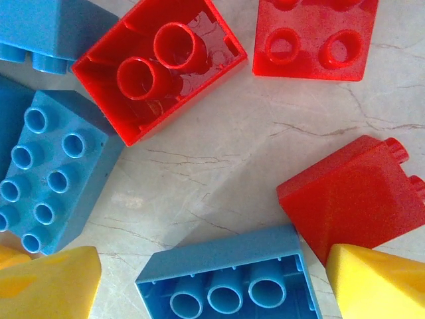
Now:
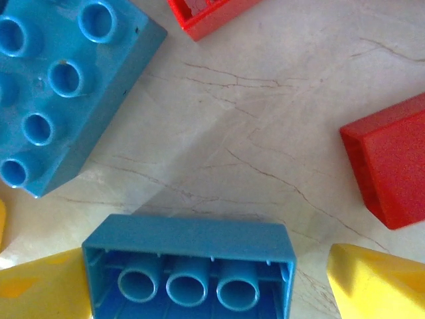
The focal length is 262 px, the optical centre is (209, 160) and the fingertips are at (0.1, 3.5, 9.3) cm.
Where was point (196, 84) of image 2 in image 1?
[158, 164]
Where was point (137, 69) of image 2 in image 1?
[110, 162]
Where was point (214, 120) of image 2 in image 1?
[174, 189]
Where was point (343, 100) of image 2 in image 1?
[270, 167]
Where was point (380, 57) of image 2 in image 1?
[292, 135]
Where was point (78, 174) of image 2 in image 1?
[81, 233]
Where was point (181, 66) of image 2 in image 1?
[145, 151]
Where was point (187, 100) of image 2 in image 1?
[153, 175]
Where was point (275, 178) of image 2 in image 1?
[228, 230]
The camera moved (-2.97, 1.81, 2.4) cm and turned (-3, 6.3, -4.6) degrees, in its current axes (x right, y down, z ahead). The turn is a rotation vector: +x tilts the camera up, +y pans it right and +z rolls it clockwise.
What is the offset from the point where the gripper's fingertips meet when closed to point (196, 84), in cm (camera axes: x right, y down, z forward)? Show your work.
Same point in image 1: (158, 164)
Lens distortion: small
With the camera's turn undone = (158, 164) rotated by (3, -6.3, 4.6) degrees = (128, 145)
Shift in x = 128 - 196 = -68 px
Pixels from centre = 128 - 209 = -81 px
Depth = (focal length * move right - pixels from centre * move ahead) / shift = (262 * (-2.97) - (-81) * 2.4) / (-68) = (-778.14 - (-194.4)) / (-68) = -583.74 / (-68) = 8.6 cm
Right of the camera = (x - centre x) * depth / focal length = (196 - 209) * 8.6 / 262 = -0.4 cm
Down from the camera = (y - centre y) * depth / focal length = (84 - 160) * 8.6 / 262 = -2.5 cm
Offset = (right, down, depth) - fingertips = (-0.4, -2.5, 8.6) - (0.1, 3.5, 9.3) = (-0.5, -6.0, -0.7) cm
If I closed now, would that point be between the fingertips? no
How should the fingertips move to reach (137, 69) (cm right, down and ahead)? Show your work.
Same point in image 1: (110, 162)
Lens distortion: small
With the camera's turn undone = (110, 162) rotated by (3, -6.3, 4.6) degrees = (76, 138)
Shift in y = 138 - 69 = 69 px
Pixels from centre = 138 - 160 = -22 px
Depth = (focal length * move down - pixels from centre * move ahead) / shift = (262 * 1.81 - (-22) * 2.4) / 69 = (474.22 - (-52.8)) / 69 = 527.02 / 69 = 7.6 cm
Right of the camera = (x - centre x) * depth / focal length = (137 - 209) * 7.6 / 262 = -2.1 cm
Down from the camera = (y - centre y) * depth / focal length = (69 - 160) * 7.6 / 262 = -2.6 cm
Offset = (right, down, depth) - fingertips = (-2.1, -2.6, 7.6) - (0.1, 3.5, 9.3) = (-2.2, -6.1, -1.7) cm
If I closed now, would that point be between the fingertips? no
